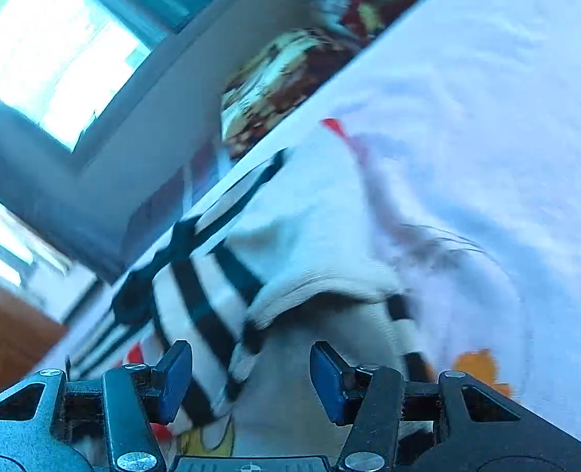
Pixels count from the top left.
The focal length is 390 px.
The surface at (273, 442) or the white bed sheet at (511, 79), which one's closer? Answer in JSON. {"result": "surface at (273, 442)"}
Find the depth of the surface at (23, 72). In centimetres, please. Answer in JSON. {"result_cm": 160.8}
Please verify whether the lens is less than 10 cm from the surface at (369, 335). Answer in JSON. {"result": false}
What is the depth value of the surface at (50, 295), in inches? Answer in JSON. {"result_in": 143.2}
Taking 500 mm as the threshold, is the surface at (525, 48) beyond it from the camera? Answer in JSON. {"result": false}
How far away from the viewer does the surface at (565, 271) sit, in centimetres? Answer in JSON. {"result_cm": 14.2}
